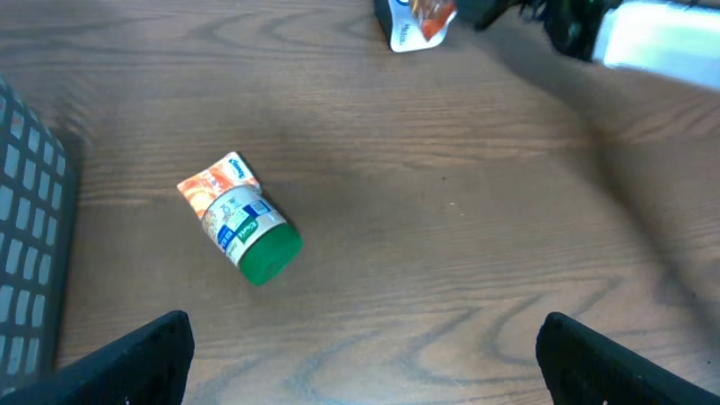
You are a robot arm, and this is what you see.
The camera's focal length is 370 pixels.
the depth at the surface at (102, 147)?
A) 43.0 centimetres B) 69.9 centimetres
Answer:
A
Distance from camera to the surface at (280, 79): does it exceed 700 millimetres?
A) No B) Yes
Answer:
A
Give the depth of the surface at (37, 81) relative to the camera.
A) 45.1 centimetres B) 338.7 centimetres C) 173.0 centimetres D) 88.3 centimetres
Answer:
A
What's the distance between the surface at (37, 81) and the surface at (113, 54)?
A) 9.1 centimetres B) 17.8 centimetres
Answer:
A
